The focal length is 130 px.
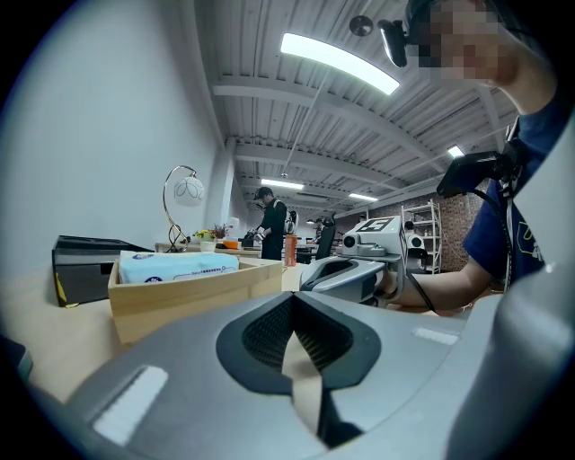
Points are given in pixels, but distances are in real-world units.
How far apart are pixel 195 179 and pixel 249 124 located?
8.251 ft

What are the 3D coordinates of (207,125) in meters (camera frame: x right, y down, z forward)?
(-1.353, -1.739, 1.737)

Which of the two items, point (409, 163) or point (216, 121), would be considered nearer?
point (216, 121)

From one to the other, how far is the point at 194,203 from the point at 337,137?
3.014m

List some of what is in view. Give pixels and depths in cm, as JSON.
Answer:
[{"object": "ribbed white ceiling", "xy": [270, 116], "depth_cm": 201.9}]

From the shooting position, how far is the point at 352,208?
196.26 inches

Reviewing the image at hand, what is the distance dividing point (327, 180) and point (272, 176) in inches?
72.25

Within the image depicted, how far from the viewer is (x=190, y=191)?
1.587 feet

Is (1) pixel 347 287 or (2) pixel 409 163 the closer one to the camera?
(1) pixel 347 287

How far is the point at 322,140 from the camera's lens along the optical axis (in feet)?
8.539

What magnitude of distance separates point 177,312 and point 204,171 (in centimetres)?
259.8

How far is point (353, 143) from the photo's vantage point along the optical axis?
8.341 ft

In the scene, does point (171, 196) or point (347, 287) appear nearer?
point (347, 287)

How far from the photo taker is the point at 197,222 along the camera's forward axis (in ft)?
6.611

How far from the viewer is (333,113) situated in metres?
1.637

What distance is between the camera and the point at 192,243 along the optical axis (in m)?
1.441

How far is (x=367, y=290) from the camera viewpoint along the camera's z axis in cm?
12.3

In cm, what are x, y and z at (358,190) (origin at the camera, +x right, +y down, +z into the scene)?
(254.9, -139.8, 453.3)
